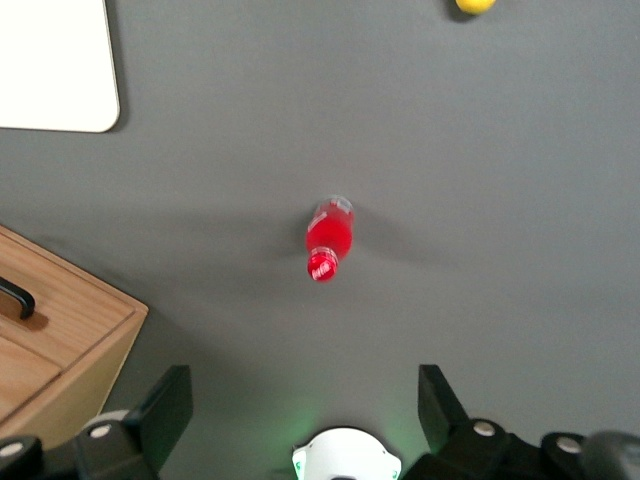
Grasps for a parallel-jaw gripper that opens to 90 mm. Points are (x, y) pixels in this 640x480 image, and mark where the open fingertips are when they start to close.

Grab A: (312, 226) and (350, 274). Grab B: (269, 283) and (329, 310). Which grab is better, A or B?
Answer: A

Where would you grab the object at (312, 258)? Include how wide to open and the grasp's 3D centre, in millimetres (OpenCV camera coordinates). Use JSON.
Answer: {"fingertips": [[299, 251], [349, 260]], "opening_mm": 49, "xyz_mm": [0, 15, 371]}

